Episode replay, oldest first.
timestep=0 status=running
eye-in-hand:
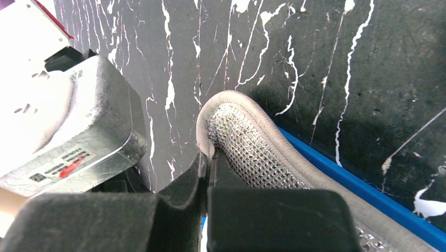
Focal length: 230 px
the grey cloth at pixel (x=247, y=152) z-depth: 0.115 m
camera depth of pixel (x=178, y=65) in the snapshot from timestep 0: 0.177 m
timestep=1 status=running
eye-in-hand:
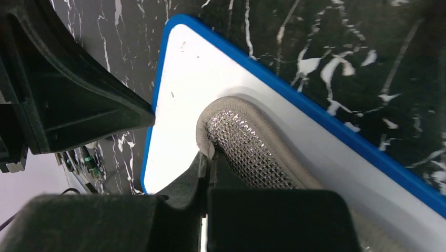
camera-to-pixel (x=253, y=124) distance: 0.116 m
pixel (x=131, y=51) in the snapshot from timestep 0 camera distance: 0.230 m
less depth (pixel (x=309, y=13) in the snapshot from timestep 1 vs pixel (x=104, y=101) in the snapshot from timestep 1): pixel (x=309, y=13) in the snapshot from timestep 1
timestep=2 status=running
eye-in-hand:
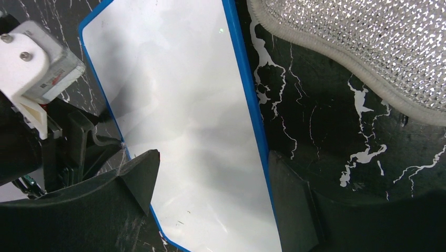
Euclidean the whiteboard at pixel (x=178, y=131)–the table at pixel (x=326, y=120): 0.136 m
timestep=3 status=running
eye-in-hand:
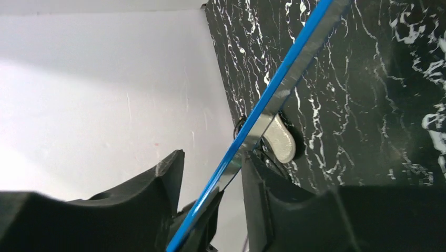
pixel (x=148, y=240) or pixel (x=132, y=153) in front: pixel (x=148, y=240)
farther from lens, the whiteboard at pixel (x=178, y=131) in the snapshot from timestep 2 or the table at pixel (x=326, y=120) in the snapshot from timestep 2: the whiteboard
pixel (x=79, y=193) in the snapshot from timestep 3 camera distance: 0.660 m
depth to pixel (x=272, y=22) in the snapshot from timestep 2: 0.134 m
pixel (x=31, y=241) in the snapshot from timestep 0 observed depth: 0.029 m
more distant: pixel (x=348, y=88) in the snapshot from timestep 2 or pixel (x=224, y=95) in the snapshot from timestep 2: pixel (x=224, y=95) in the snapshot from timestep 2
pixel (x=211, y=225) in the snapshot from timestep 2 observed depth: 0.254 m
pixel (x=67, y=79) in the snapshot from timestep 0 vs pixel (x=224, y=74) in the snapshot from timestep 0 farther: pixel (x=224, y=74) in the snapshot from timestep 0
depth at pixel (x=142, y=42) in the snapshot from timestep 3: 0.770 m
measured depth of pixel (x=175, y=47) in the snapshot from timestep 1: 0.156 m
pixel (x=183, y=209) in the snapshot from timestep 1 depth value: 0.042 m
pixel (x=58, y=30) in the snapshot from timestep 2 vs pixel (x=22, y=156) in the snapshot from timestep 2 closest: pixel (x=22, y=156) in the snapshot from timestep 2
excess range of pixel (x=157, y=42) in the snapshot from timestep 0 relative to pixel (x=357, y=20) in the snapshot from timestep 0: 0.103 m
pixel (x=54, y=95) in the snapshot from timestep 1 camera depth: 0.142 m
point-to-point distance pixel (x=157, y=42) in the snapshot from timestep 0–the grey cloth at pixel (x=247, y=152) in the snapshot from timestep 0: 0.132 m
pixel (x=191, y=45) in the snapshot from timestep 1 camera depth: 0.146 m
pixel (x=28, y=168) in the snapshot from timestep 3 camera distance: 0.620 m
